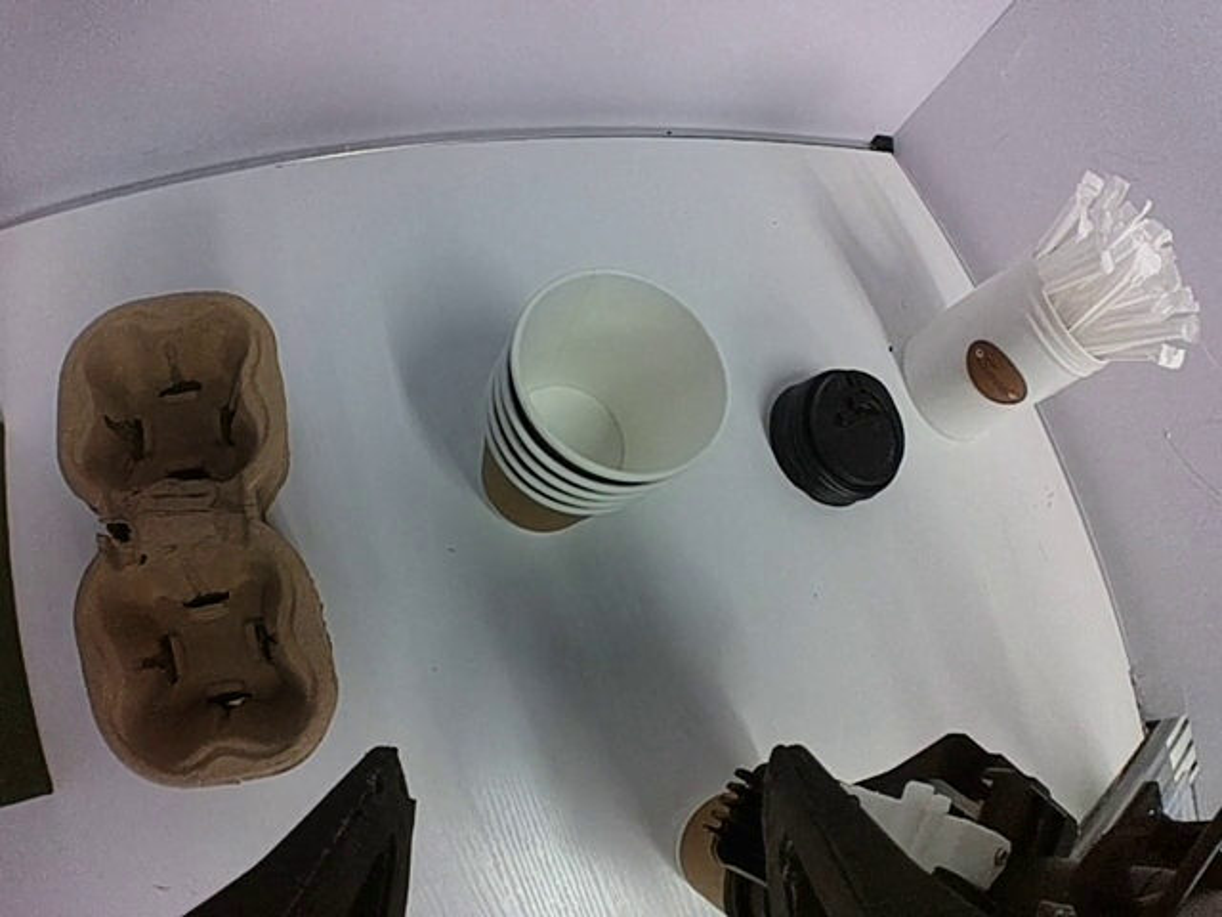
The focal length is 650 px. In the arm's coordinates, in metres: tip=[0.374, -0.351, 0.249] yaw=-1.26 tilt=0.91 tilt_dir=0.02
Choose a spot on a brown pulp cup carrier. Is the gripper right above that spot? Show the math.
Brown pulp cup carrier: at (201, 631)
Going straight down, the gripper lands at: (430, 732)
Gap right in the image ≈ -0.113 m
Gap up in the image ≈ 0.034 m
Image right, in the arm's axes = (cos(yaw), sin(yaw)) = (cos(-1.26), sin(-1.26)) = (0.306, -0.952)
Image up, in the arm's axes = (-sin(yaw), cos(yaw)) = (0.952, 0.306)
Move = gap right × image right + gap up × image up = -0.113 × (0.306, -0.952) + 0.034 × (0.952, 0.306) = (-0.002, 0.118) m
Goal = tip + move = (0.374, -0.351) + (-0.002, 0.118) = (0.372, -0.233) m
Distance to move = √((-0.002)² + 0.118²) = 0.118 m
Lined up (within 0.02 m)? 0.118 ≥ 0.02, so no
